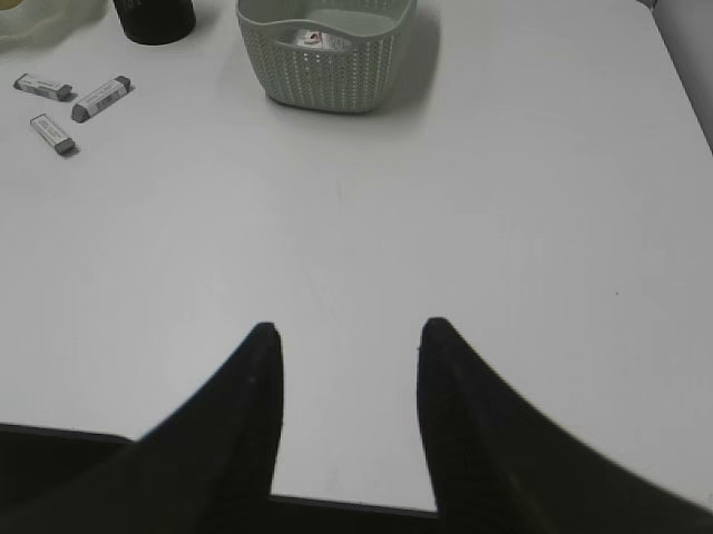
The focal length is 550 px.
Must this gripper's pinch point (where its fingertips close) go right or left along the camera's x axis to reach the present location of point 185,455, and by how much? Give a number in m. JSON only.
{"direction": "left", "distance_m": 0.021}

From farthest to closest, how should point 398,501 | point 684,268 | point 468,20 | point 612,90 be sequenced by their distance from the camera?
point 468,20, point 612,90, point 684,268, point 398,501

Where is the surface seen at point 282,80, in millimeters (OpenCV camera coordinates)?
(-68, -148, 488)

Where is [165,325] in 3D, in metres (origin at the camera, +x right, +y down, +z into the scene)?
(-0.133, 0.054, 0.378)

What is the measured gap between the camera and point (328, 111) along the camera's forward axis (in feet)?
1.689

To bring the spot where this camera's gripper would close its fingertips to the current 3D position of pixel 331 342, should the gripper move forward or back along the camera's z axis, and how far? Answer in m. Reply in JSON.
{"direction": "forward", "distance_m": 0.248}

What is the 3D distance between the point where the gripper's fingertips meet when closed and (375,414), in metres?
0.233

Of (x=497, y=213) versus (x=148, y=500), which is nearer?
(x=148, y=500)

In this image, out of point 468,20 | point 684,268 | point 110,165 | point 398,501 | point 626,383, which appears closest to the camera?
point 398,501

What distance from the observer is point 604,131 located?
496mm

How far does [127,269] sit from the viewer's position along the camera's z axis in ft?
1.330

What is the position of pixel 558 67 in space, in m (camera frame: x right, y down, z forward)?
(0.201, -0.181, 0.554)

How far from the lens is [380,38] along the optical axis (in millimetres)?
443

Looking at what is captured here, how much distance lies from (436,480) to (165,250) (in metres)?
0.352

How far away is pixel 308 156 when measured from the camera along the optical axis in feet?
1.572

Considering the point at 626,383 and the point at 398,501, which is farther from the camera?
the point at 626,383

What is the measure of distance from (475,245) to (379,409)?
0.150m

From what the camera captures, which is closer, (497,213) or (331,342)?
(331,342)

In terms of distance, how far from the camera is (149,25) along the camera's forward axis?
1.858 ft

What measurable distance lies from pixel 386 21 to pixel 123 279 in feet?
1.292

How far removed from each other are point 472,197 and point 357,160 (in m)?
0.105

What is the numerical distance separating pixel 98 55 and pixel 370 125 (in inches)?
11.75

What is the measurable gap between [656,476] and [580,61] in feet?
1.327

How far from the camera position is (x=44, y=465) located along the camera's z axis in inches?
12.67

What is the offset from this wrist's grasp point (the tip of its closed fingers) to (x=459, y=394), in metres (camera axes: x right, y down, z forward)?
(0.017, -0.002, -0.033)

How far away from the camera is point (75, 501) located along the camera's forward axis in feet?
0.198

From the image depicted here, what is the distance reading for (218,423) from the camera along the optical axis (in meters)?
0.079
